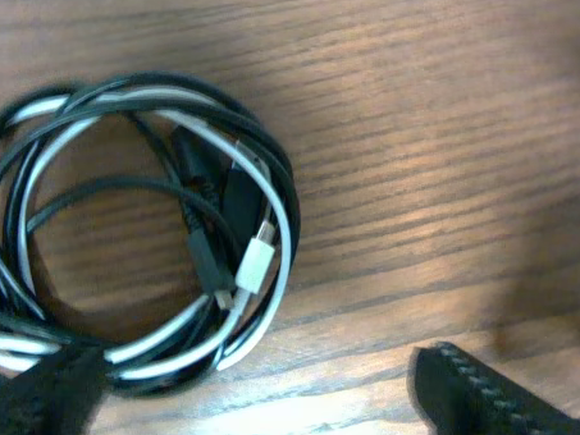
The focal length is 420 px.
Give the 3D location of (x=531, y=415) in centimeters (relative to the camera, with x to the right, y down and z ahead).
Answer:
(3.8, 3.1, 6.7)

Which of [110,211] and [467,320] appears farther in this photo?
[467,320]

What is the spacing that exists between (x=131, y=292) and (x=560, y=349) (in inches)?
6.79

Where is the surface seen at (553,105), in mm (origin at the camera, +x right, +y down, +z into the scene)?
(116, -49, 190)

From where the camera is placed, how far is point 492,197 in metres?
0.18

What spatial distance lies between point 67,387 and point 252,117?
4.46 inches

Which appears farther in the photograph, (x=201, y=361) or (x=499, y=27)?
(x=499, y=27)

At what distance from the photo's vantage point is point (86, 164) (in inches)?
5.88

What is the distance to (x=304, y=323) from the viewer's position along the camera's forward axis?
0.516 ft

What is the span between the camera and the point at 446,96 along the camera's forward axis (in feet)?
0.59

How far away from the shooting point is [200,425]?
0.15 metres

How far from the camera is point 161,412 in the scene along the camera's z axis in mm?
144

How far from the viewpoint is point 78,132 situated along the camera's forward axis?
14.9 cm

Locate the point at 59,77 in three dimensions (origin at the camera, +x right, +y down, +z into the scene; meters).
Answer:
(-0.087, -0.053, 0.151)

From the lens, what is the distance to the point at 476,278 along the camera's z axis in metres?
0.17

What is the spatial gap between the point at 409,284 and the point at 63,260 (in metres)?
0.13

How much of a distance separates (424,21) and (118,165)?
0.466ft

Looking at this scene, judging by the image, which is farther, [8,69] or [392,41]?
[392,41]

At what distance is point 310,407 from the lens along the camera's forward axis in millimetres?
154

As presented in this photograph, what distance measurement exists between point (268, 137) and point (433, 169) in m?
0.07

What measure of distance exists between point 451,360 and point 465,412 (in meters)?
0.01
